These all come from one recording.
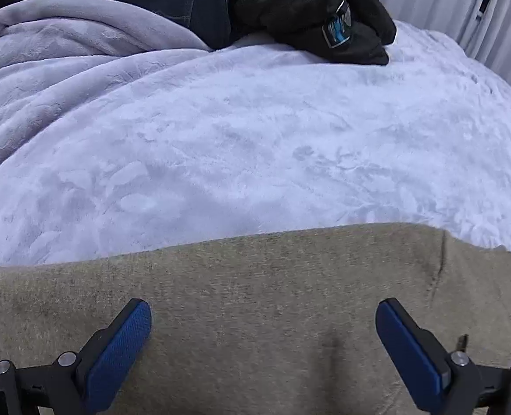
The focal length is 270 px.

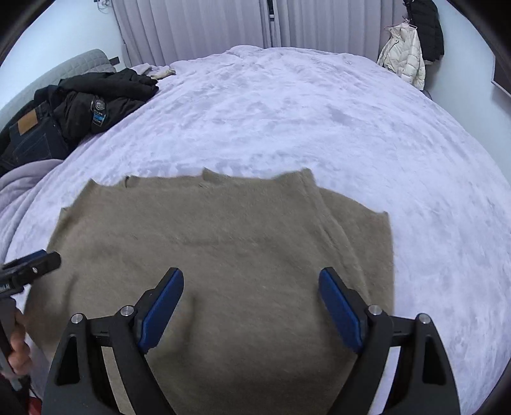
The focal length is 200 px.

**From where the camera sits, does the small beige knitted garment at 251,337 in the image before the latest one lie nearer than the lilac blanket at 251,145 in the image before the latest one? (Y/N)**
Y

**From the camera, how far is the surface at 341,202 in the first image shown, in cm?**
20.7 cm

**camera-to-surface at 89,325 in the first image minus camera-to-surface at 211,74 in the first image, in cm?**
-19.7 cm

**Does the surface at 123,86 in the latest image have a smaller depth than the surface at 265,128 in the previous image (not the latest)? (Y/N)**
N

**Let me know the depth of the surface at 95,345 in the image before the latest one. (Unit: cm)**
7.1 cm

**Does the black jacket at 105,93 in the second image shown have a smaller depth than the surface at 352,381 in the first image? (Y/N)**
N

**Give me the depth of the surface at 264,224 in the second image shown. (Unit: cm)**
17.6 cm

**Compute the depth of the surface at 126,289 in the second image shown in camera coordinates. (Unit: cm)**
14.5 cm

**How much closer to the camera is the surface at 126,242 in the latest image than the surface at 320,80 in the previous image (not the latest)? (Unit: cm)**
16.2 cm

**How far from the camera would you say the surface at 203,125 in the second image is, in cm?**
31.4 cm

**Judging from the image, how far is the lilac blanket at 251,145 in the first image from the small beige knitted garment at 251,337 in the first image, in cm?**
16.2 cm

